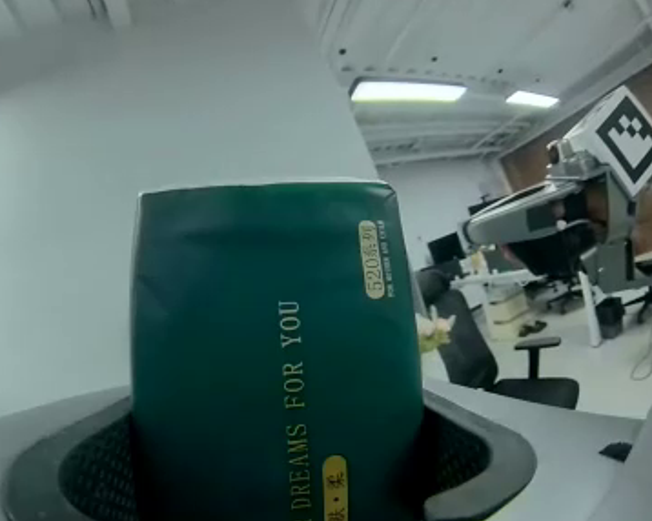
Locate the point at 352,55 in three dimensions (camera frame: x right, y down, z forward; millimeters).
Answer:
(291, -1766, 2069)

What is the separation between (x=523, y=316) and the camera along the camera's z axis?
123.27 inches

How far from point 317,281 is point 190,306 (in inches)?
1.62

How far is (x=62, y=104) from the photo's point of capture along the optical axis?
2.513 ft

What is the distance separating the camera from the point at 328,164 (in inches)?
44.41

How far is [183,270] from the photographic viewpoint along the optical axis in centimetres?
7.9

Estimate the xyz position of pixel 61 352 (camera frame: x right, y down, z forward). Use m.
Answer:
(-0.914, 0.347, 0.675)

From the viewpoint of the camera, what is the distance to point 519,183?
16.792 ft

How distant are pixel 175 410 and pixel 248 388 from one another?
0.083 ft

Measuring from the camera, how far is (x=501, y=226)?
0.231 m

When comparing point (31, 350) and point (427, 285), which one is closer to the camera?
point (31, 350)

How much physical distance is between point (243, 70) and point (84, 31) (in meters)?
0.947

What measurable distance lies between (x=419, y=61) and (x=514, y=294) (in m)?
2.787

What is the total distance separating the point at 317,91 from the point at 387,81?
105.5 cm

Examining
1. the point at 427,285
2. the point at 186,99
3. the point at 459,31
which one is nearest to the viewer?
the point at 186,99

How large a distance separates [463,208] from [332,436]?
18.296 feet

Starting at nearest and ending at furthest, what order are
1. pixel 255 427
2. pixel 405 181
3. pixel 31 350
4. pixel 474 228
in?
pixel 255 427, pixel 474 228, pixel 31 350, pixel 405 181

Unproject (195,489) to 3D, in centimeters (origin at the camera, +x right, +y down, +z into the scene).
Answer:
(-3.9, 7.7, 6.9)

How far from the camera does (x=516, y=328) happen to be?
3077mm

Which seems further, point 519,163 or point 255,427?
point 519,163

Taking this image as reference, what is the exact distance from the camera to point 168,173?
898 mm

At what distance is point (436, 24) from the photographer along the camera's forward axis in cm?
187.8

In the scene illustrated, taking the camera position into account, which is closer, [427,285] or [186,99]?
[186,99]
